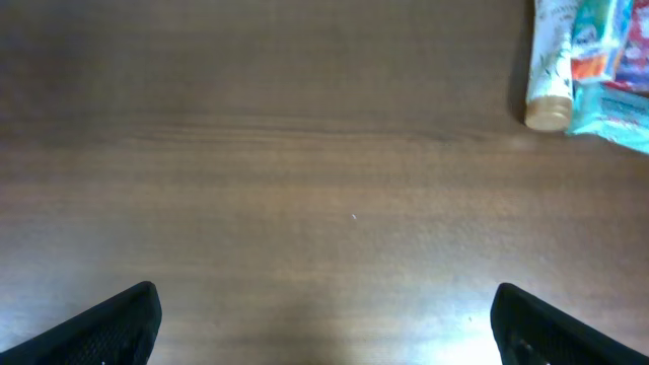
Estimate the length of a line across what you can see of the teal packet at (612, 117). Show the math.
Actual size ≈ 6.0 cm
Edge pixels: (607, 139), (619, 91)
Size in the image = √((619 − 607)² + (139 − 91)²) = 49 px
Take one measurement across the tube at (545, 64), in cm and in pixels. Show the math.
Actual size ≈ 5.2 cm
Edge pixels: (531, 63), (570, 66)
Size in the image = √((570 − 531)² + (66 − 63)²) = 39 px
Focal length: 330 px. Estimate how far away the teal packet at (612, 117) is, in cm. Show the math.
Depth = focal length × actual size / size in the image = 330 × 6.0 / 49 = 40.4 cm
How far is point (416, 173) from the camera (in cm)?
43.2
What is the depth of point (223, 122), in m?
0.45
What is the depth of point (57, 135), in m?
0.46
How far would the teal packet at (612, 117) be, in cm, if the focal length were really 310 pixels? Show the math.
Depth = focal length × actual size / size in the image = 310 × 6.0 / 49 = 38.0 cm
